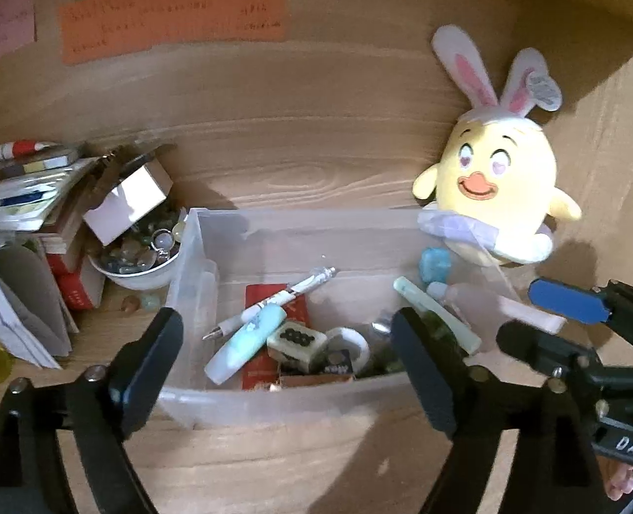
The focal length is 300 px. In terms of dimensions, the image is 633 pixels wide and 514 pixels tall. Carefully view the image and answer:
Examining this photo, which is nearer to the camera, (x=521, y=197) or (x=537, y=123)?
(x=521, y=197)

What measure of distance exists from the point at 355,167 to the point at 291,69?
14.0 cm

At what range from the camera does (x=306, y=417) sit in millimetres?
194

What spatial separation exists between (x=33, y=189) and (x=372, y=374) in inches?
10.75

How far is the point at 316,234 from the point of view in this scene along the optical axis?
0.899 ft

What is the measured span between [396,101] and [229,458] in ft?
1.22

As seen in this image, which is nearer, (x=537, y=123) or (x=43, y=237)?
(x=43, y=237)

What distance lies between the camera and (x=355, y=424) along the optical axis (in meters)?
0.20

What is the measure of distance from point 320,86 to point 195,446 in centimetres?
33.2

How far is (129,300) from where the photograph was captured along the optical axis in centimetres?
24.7

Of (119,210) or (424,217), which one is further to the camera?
(424,217)

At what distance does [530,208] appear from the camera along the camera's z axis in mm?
255

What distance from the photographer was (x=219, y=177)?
29.8 cm

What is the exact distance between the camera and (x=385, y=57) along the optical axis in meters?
0.26

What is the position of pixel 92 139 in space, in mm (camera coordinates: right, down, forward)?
(-215, -110, 216)

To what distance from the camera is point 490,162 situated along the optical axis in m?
0.27

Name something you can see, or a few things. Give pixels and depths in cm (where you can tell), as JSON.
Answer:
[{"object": "plush chick", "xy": [497, 203], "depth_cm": 26.6}, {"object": "plastic bin", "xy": [268, 398], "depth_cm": 14.0}, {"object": "mahjong tile", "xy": [295, 341], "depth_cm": 19.2}, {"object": "table", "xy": [288, 464], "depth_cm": 17.3}, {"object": "pen", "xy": [283, 299]}]

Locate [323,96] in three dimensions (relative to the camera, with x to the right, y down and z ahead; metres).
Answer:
(0.010, -0.160, 0.275)
